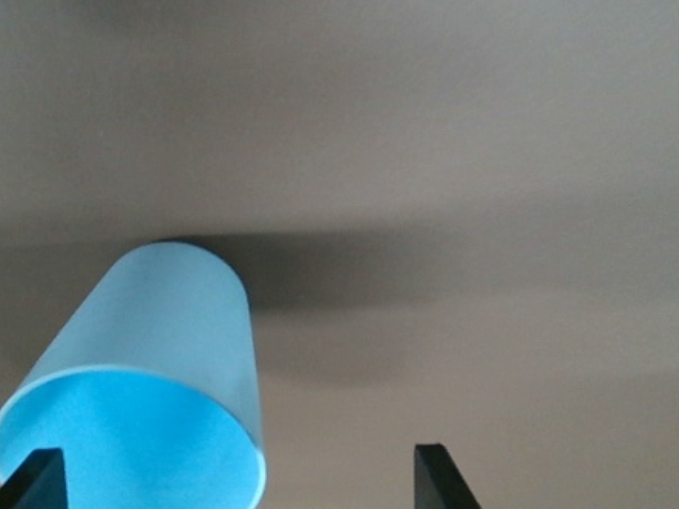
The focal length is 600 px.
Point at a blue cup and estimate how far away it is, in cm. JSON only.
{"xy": [146, 396], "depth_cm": 23.1}
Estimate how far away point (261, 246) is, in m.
0.22
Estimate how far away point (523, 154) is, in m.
0.20
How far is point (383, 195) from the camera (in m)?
0.21
